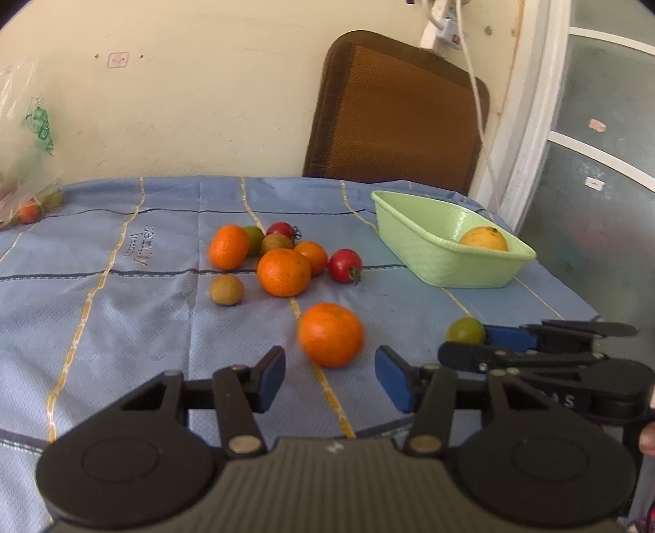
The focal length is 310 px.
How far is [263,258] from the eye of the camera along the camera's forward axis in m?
0.221

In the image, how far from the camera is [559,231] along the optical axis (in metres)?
0.492

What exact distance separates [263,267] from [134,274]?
11.1 centimetres

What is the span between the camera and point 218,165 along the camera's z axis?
42.6cm

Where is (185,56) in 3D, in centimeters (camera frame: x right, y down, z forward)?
(-21.3, -32.1, 30.6)

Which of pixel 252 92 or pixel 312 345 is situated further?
pixel 252 92

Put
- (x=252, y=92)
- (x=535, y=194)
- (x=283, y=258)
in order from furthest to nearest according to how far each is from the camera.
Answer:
1. (x=535, y=194)
2. (x=252, y=92)
3. (x=283, y=258)

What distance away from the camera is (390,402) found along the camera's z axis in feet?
0.538

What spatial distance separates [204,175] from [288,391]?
0.394 meters

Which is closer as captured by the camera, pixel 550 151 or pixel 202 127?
pixel 202 127

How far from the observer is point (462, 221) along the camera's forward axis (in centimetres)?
41.9

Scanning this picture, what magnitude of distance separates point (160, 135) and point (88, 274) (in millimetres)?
274

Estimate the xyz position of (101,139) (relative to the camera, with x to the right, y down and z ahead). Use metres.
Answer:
(-0.347, -0.212, 0.317)

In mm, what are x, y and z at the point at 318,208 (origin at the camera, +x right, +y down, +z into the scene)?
(-25, -110, 446)

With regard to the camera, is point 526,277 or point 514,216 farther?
point 514,216

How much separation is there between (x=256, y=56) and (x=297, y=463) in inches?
18.94

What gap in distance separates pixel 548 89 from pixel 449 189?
1.106 ft

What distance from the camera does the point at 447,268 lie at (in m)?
0.274

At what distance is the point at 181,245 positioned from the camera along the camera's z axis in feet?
0.863

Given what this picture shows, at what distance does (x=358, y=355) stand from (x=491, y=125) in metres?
0.638

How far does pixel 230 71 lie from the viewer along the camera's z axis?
1.139ft

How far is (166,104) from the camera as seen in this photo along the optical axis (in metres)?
0.337

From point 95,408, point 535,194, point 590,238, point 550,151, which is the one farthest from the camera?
point 535,194
